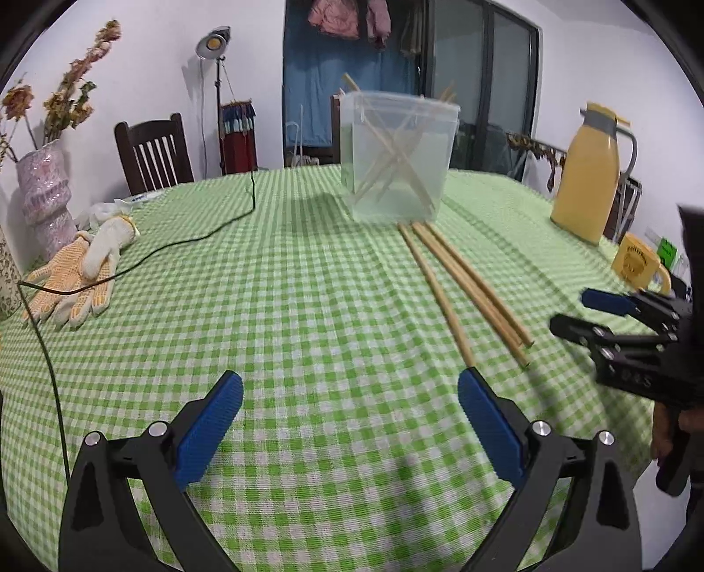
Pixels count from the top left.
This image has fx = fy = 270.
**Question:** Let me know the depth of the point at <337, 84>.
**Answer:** 7.8ft

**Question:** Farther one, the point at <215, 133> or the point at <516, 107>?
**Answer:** the point at <516, 107>

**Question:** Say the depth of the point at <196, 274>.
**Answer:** 0.8ft

